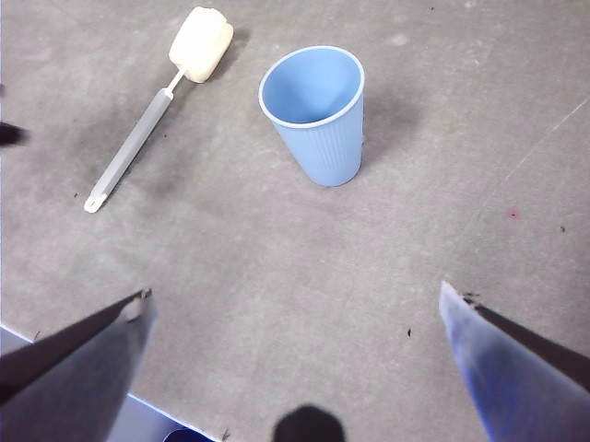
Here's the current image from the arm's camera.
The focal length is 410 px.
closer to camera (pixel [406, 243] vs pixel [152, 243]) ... Pixel [406, 243].
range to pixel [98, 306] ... 39.7 cm.
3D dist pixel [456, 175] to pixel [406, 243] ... 8.0 cm.
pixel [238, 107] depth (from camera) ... 47.4 cm.
